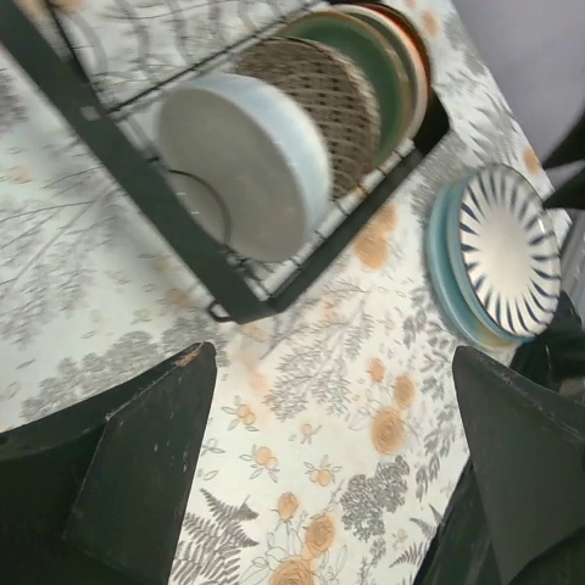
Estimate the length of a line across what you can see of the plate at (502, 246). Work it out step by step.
Actual size ~ 20.1 cm
Edge pixels: (481, 168), (527, 340)
Apparent size = sqrt((527 - 481)**2 + (340 - 168)**2) = 178 px
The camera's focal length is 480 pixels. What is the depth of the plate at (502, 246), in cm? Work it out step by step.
Depth = focal length * actual size / apparent size = 480 * 20.1 / 178 = 54.2 cm
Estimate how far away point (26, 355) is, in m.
0.27
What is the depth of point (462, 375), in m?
0.14
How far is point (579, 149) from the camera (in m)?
0.48
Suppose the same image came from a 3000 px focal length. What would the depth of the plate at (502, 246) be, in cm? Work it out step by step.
Depth = focal length * actual size / apparent size = 3000 * 20.1 / 178 = 338.8 cm
